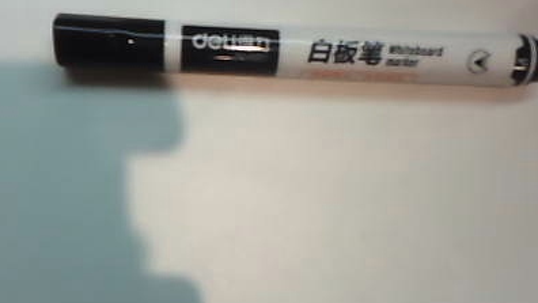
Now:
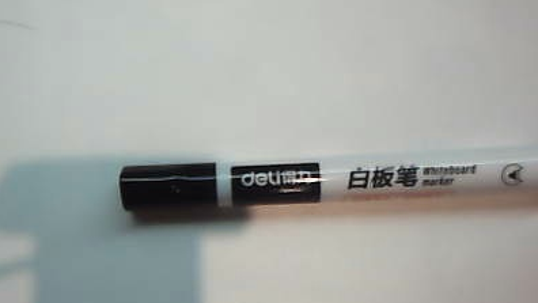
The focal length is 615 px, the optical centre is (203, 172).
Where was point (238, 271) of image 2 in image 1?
[180, 143]
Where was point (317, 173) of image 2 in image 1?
[276, 41]
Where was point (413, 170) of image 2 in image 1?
[378, 47]
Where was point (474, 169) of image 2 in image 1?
[441, 51]
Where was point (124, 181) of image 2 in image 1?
[58, 28]
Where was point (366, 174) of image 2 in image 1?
[328, 47]
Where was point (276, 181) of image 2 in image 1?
[231, 46]
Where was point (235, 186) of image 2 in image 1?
[186, 48]
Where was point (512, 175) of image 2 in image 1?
[479, 63]
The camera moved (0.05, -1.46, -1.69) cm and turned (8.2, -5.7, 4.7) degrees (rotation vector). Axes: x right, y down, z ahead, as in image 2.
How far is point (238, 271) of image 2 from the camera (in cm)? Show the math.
In image 1: (180, 143)
Lens distortion: small
Corrected for the turn = (180, 143) rotated by (-8.2, 5.7, -4.7) degrees = (243, 231)
Shift in y = 231 − 271 = -40 px
Pixels from centre = 231 − 172 = 59 px
Depth = (focal length × move down − pixels from centre × move ahead) ÷ shift = (615 × (-1.46) − 59 × (-1.69)) ÷ (-40) = (-897.9 − (-99.71)) ÷ (-40) = -798.19 ÷ (-40) = 20.0 cm
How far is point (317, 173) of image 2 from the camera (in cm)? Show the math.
In image 1: (276, 41)
Lens distortion: small
Corrected for the turn = (276, 41) rotated by (-8.2, 5.7, -4.7) degrees = (329, 122)
Shift in y = 122 − 173 = -51 px
Pixels from centre = 122 − 172 = -50 px
Depth = (focal length × move down − pixels from centre × move ahead) ÷ shift = (615 × (-1.46) − (-50) × (-1.69)) ÷ (-51) = (-897.9 − 84.5) ÷ (-51) = -982.4 ÷ (-51) = 19.3 cm
